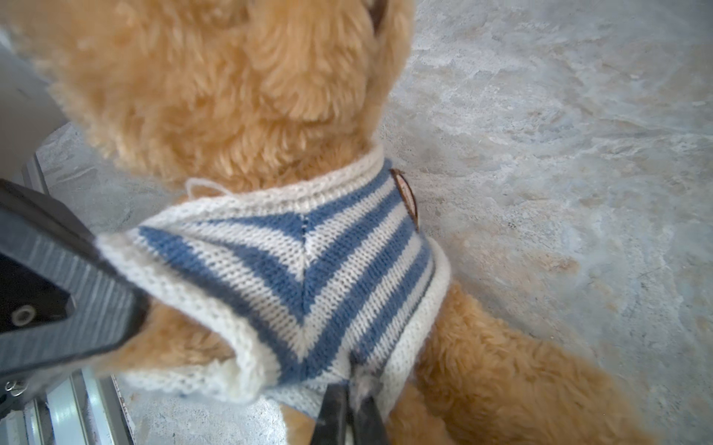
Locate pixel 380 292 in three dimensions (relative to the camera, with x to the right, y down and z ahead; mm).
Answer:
(14, 18, 93)

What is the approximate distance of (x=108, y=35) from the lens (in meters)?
0.06

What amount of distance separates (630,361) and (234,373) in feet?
0.79

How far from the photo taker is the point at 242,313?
0.07 m

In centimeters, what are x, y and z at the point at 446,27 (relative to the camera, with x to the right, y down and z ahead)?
(13.4, -25.7, 32.5)

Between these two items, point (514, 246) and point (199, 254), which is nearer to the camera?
point (199, 254)

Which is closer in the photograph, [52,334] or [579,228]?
[52,334]

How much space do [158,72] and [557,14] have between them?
1.455 feet

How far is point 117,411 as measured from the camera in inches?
7.83

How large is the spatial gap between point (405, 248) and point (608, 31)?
1.267 ft

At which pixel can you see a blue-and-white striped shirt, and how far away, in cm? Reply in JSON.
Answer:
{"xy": [308, 261], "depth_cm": 8.0}

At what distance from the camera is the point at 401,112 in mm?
277

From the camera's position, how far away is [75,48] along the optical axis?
61mm

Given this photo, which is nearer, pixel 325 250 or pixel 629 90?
pixel 325 250

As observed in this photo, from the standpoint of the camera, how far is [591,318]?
0.574ft

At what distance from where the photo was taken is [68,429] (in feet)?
0.65

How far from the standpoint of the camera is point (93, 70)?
0.205 ft

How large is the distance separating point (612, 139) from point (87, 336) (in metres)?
0.37
